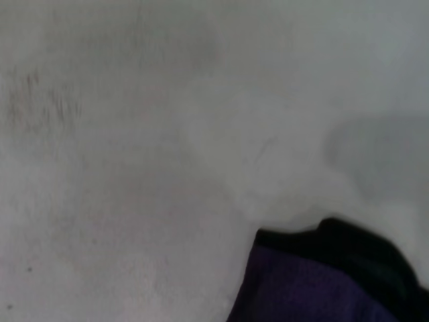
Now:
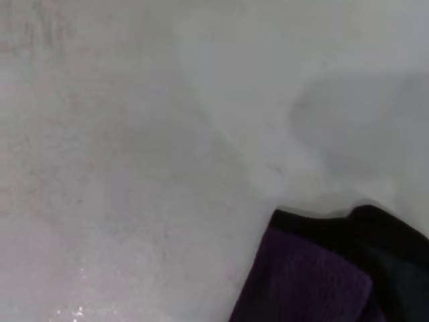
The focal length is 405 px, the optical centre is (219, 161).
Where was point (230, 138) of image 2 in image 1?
[213, 177]
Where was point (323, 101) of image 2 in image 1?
[286, 138]
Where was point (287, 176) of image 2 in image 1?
[264, 203]
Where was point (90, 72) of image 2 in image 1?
[95, 138]
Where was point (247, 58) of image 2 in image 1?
[219, 111]
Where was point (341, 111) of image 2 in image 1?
[302, 144]
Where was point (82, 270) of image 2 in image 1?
[101, 300]
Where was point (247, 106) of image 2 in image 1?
[224, 149]
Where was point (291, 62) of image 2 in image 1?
[255, 110]
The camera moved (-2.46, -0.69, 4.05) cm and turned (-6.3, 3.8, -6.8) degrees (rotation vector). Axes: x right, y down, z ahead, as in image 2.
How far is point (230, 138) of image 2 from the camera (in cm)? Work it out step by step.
Match in image 1: (213, 177)
Lens distortion: small
Corrected for the turn = (213, 177) rotated by (6.3, -3.8, 6.8) degrees = (187, 130)
Disparity in x = 187 - 230 = -43 px
Pixels from centre = 187 - 219 = -32 px
Depth = (focal length * move right - pixels from centre * move ahead) / disparity = (405 * (-2.46) - (-32) * 4.05) / (-43) = (-996.3 - (-129.6)) / (-43) = -866.7 / (-43) = 20.2 cm
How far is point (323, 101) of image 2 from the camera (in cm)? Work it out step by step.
Match in image 1: (286, 138)
Lens distortion: small
Corrected for the turn = (286, 138) rotated by (6.3, -3.8, 6.8) degrees = (264, 100)
Disparity in x = 264 - 323 = -59 px
Pixels from centre = 264 - 219 = 45 px
Depth = (focal length * move right - pixels from centre * move ahead) / disparity = (405 * (-2.46) - 45 * 4.05) / (-59) = (-996.3 - 182.25) / (-59) = -1178.55 / (-59) = 20.0 cm
